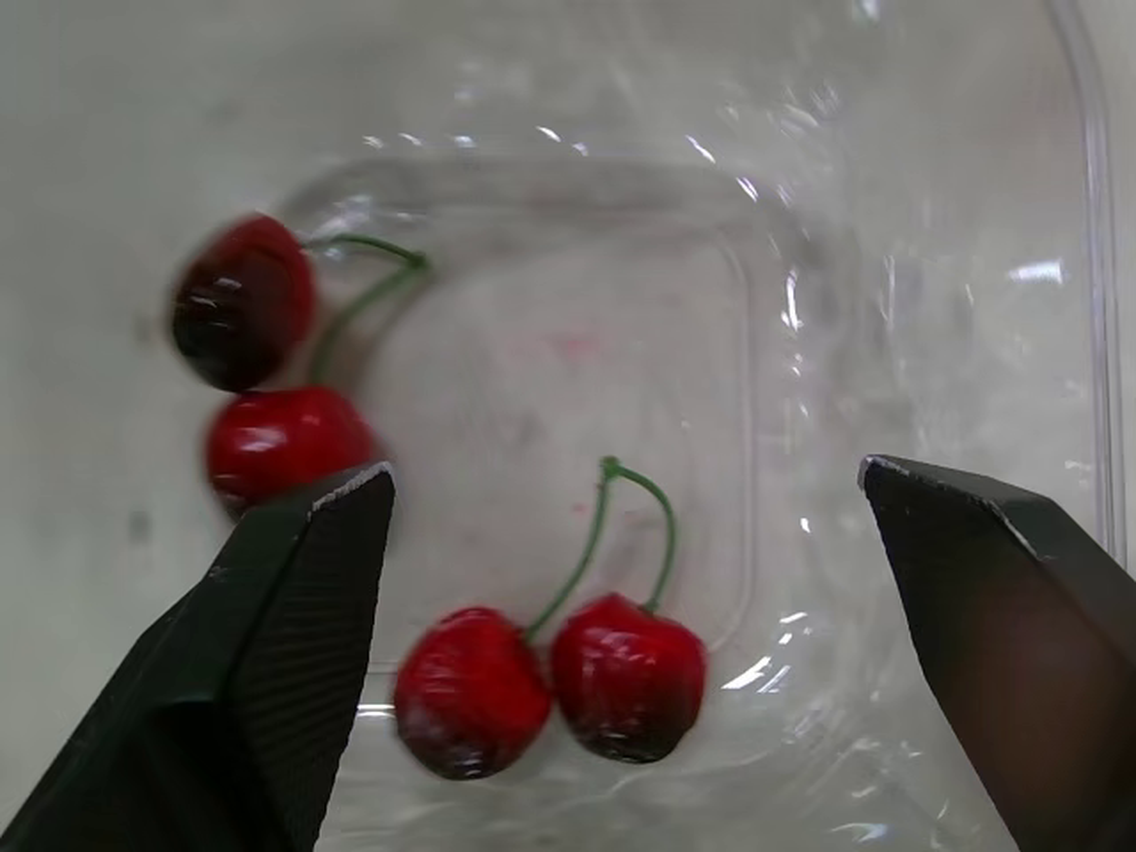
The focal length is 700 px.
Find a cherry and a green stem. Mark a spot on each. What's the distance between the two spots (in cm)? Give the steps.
Cherry: at (471, 700), depth: about 13.4 cm
Green stem: at (609, 465), depth: about 15.9 cm
Gap in the image plane: about 5.2 cm
Depth gap = 15.9 - 13.4 = 2.5 cm
Distance = sqrt(gap in the image plane^2 + depth gap^2) = sqrt(5.2^2 + 2.5^2) = 5.8 cm
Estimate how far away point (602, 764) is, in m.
0.152
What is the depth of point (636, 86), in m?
0.163
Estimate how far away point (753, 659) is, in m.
0.157
